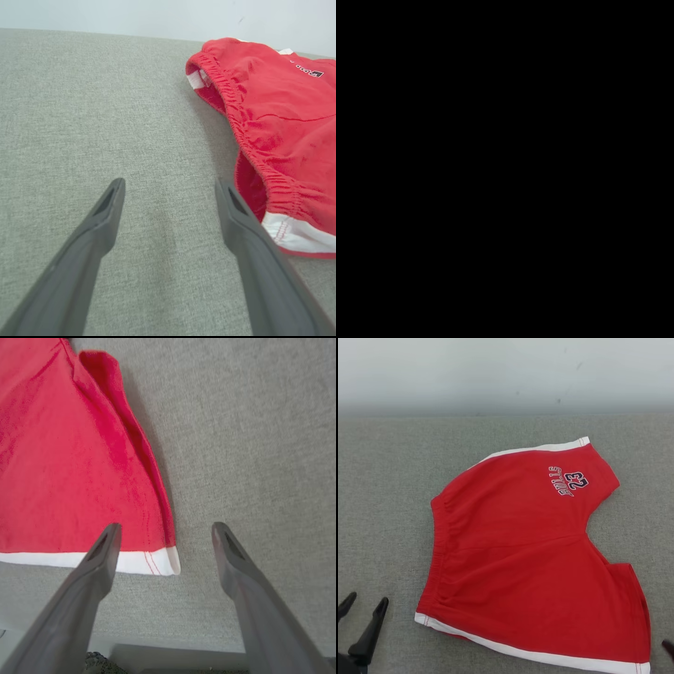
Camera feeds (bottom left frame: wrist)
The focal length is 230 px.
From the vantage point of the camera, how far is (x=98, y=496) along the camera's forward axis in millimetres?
171

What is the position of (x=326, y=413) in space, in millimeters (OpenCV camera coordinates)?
(75, -44, 105)

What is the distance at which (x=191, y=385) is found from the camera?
0.445 feet

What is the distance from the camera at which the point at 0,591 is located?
24.4cm

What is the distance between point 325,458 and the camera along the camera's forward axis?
0.347 feet

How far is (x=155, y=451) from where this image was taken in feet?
0.481

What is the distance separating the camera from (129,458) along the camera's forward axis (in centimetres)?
14.5

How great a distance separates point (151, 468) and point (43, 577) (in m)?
0.148

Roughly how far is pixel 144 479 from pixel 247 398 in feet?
0.240

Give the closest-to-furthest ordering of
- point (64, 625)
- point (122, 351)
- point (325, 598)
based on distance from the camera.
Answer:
point (64, 625) → point (325, 598) → point (122, 351)

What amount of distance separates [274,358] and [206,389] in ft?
0.123

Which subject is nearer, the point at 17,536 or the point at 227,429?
the point at 227,429

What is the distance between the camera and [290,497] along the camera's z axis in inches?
4.47

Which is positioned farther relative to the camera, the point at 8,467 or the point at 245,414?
the point at 8,467

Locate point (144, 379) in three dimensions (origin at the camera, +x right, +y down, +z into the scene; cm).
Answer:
(-1.5, -8.4, 15.1)

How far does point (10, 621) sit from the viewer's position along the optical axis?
0.812 ft

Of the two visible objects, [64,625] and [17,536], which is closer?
[64,625]

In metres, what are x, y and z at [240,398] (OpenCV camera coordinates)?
(0.039, -0.058, 0.122)

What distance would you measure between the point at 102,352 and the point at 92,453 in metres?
0.065

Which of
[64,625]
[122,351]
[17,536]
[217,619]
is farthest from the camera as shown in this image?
[17,536]

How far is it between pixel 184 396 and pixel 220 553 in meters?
0.097

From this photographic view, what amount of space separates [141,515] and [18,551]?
132 mm

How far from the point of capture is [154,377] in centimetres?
14.8
